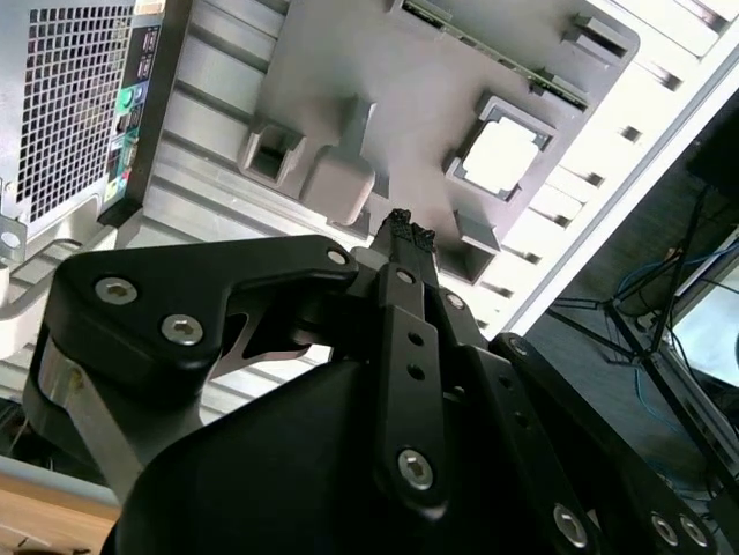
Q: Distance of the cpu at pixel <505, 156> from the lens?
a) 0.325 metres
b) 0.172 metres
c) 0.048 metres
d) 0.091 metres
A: a)
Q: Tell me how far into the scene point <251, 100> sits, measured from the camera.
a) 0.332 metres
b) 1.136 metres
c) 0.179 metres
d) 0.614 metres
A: a)
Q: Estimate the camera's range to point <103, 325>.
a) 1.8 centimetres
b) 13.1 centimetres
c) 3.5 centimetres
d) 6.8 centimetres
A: d)
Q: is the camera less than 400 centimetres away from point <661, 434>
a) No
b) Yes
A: b)
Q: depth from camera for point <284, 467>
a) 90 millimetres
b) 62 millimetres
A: b)
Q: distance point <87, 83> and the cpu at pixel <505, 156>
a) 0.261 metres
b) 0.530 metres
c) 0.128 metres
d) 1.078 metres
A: a)
